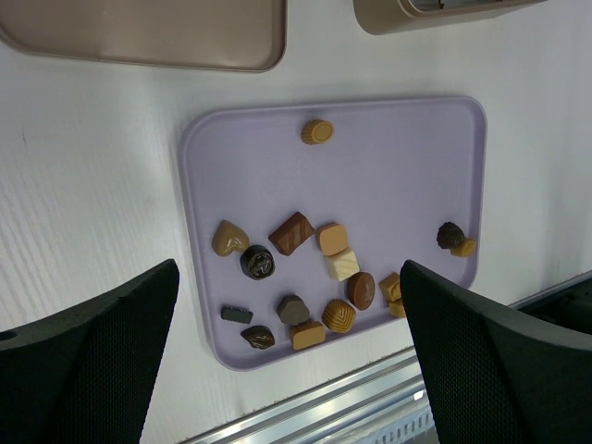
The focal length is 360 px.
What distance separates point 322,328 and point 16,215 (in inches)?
9.83

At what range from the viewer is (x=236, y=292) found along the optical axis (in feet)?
1.007

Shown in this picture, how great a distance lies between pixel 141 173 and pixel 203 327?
135 mm

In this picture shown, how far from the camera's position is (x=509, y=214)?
43.6cm

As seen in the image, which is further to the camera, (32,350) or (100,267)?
(100,267)

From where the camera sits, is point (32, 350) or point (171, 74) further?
point (171, 74)

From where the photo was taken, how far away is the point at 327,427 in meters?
0.390

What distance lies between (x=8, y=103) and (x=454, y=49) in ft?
1.197

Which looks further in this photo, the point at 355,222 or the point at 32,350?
the point at 355,222

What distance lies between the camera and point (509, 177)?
0.421 m

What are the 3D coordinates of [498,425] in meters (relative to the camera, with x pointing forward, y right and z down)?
(0.080, 0.045, 0.045)

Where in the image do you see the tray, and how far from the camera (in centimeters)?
(285, 353), 33.4 centimeters

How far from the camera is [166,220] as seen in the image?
0.893 ft

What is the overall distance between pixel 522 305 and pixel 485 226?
151mm

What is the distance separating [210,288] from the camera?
29.7cm

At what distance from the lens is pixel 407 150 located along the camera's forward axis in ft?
1.144

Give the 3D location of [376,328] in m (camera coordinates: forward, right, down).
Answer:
(0.387, 0.085, 0.112)

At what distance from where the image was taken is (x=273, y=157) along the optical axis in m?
0.295
